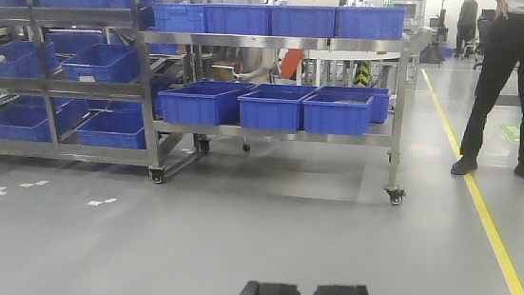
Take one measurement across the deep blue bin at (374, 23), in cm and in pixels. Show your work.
True span ≈ 32.5 cm
Edges: (337, 23), (403, 23)
Apparent span = 403 − 337 = 66 px
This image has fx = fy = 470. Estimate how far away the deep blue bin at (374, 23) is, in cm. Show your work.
Depth = focal length × true span ÷ apparent span = 470 × 32.5 ÷ 66 = 231.4 cm
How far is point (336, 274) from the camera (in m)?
1.938
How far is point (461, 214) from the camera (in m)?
2.518
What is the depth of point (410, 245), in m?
2.191
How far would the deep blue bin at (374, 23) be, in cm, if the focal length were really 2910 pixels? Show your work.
Depth = focal length × true span ÷ apparent span = 2910 × 32.5 ÷ 66 = 1433.0 cm
